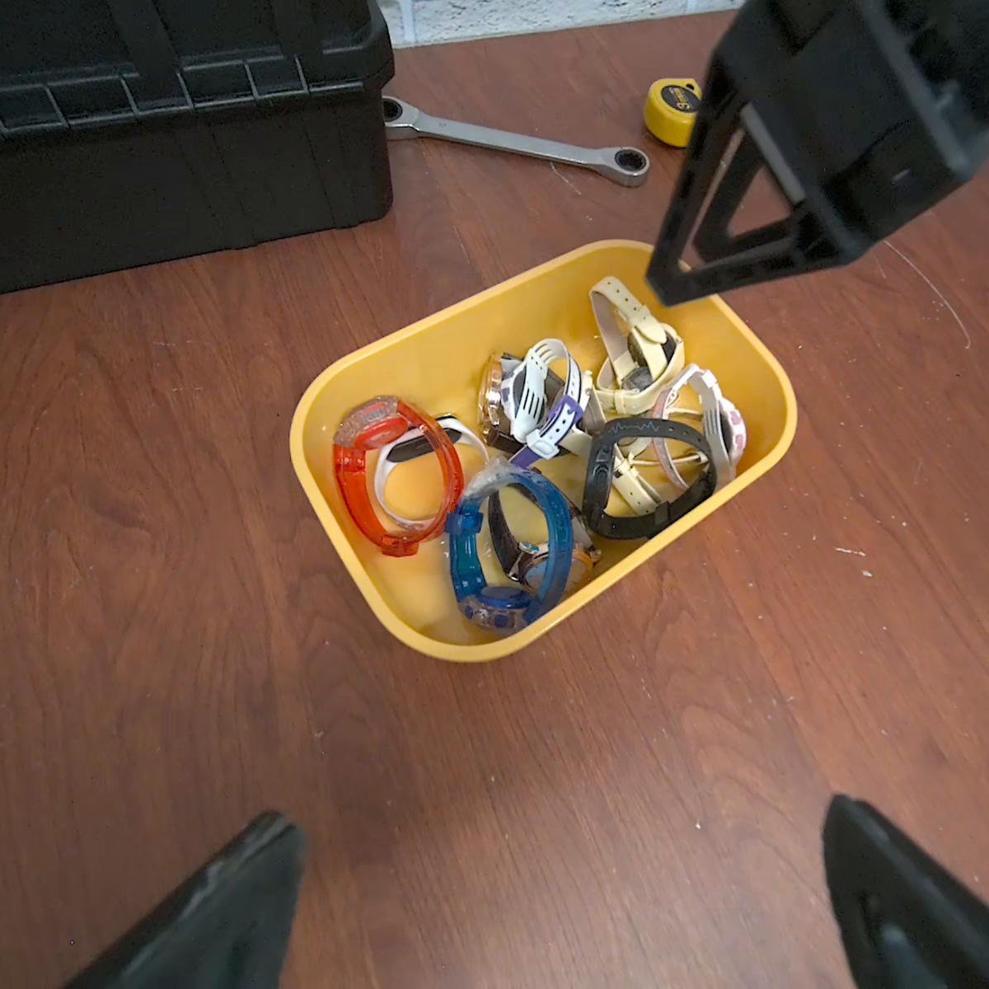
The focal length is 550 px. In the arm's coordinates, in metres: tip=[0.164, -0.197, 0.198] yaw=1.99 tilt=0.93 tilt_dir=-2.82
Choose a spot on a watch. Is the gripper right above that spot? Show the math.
Watch: pixel (375, 424)
Spot straight below the gripper: (521, 798)
Offset right in the picture ≈ -0.083 m
Offset up in the picture ≈ 0.161 m
Picture right, in the arm's axes = (cos(yaw), sin(yaw)) = (cos(1.99), sin(1.99)) = (-0.407, 0.913)
Picture up, in the arm's axes = (-sin(yaw), cos(yaw)) = (-0.913, -0.407)
Move = offset right × picture right + offset up × picture up = -0.083 × (-0.407, 0.913) + 0.161 × (-0.913, -0.407) = (-0.113, -0.141) m
New position = tip + move = (0.164, -0.197) + (-0.113, -0.141) = (0.051, -0.338) m
Distance to move = √((-0.113)² + (-0.141)²) = 0.181 m
Lined up (within 0.02 m)? 0.181 ≥ 0.02, so no
